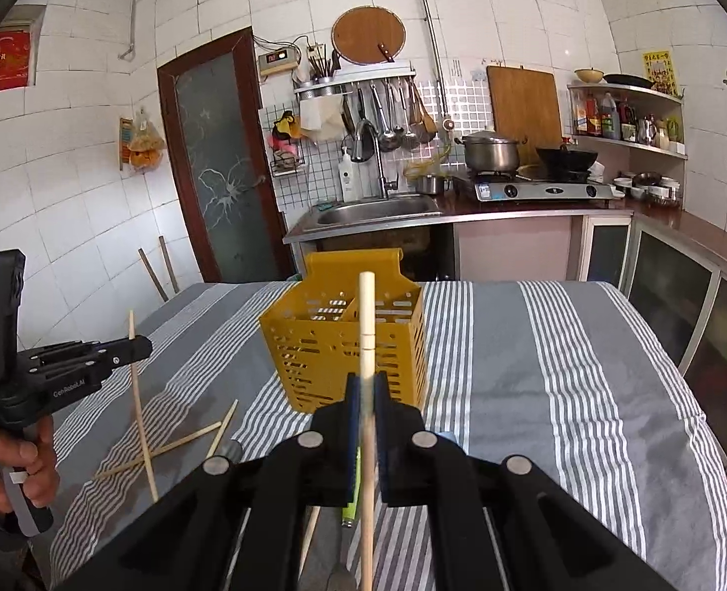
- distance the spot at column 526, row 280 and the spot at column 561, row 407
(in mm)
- Estimated: 1044 mm.
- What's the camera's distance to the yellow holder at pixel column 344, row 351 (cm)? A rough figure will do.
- About 27 cm from the camera.
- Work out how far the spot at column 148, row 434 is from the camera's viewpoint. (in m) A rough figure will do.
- Looks like 0.30 m.
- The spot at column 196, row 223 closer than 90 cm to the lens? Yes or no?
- no
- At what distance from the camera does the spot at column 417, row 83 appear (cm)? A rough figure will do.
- Close to 124 cm.
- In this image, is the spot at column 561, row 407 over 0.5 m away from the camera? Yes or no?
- no
